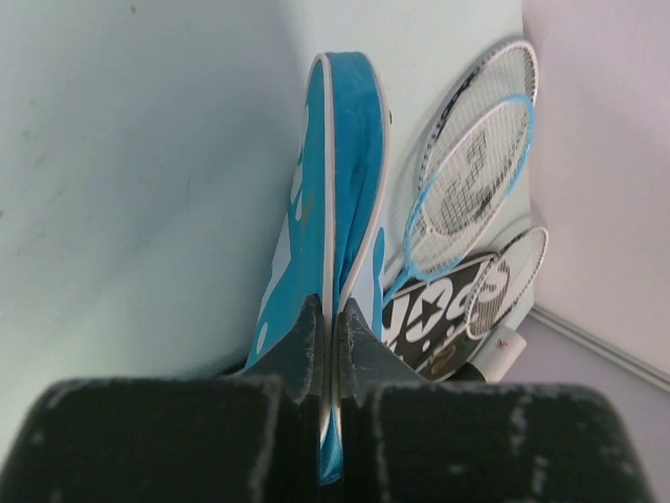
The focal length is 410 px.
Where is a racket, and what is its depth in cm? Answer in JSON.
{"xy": [471, 183], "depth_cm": 49.5}
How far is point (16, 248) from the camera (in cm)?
21.9
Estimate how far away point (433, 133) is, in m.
0.412
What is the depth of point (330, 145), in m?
0.141
